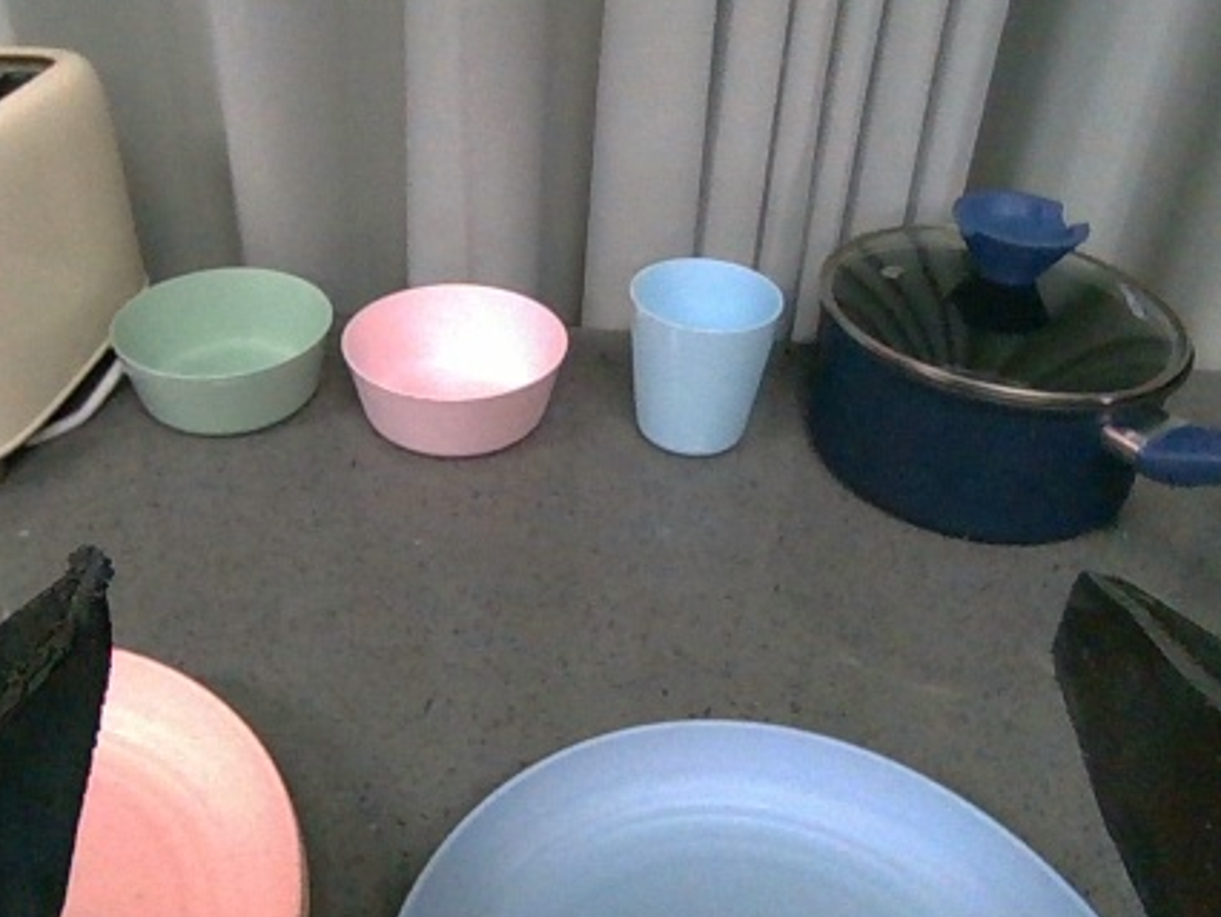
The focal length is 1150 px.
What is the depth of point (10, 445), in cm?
54.6
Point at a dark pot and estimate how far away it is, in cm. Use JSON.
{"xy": [993, 376], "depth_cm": 48.6}
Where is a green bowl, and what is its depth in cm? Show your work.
Position in the image: (216, 348)
Opposite edges: (116, 351), (322, 351)
Span in pixels = 322 - 116 = 206 px
Physical span: about 11.0 cm
Depth = focal length * physical span / span in pixels = 1150 * 11.0 / 206 = 61.4 cm
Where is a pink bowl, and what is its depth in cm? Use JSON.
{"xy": [454, 362], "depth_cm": 63.3}
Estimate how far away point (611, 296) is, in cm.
67.2
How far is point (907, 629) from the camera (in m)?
0.475
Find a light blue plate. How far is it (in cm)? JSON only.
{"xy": [683, 872], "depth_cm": 37.2}
